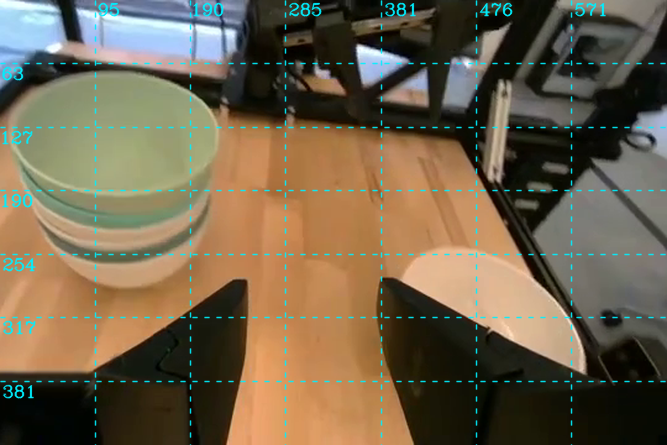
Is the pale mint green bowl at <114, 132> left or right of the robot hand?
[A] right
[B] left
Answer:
B
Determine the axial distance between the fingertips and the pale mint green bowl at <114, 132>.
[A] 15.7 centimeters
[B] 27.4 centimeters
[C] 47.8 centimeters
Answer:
B
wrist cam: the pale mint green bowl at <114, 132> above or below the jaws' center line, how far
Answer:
Up by 1.1 centimeters
